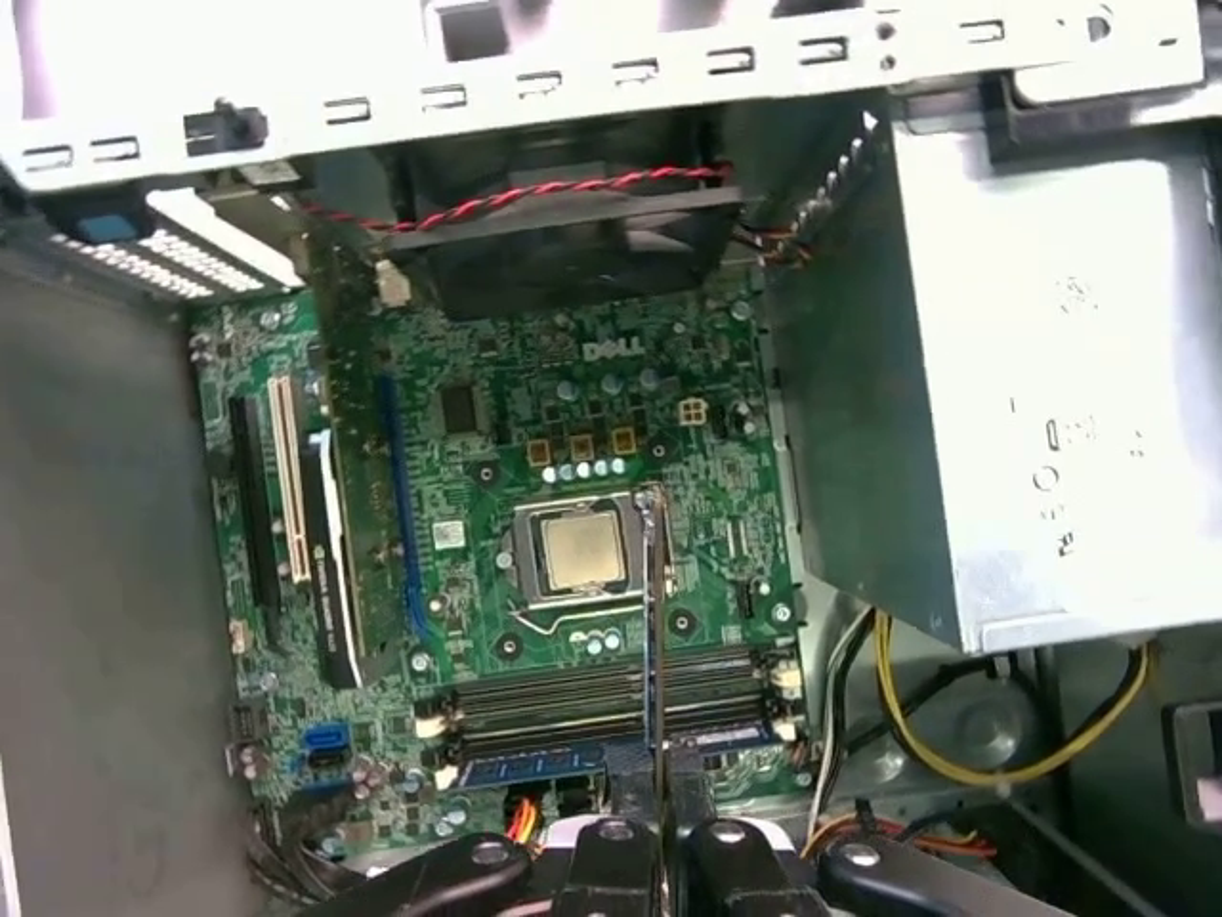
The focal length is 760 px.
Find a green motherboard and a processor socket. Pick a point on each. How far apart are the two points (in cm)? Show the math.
Green motherboard: at (472, 459), depth ≈ 32.6 cm
Processor socket: at (575, 549), depth ≈ 32.1 cm
Offset across the image ≈ 5.8 cm
Depth offset = 32.6 − 32.1 = 0.5 cm
Total distance = √(offset across the image² + depth offset²) = √(5.8² + 0.5²) = 5.8 cm
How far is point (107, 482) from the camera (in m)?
0.266
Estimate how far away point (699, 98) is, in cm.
17.2
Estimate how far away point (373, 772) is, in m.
0.320
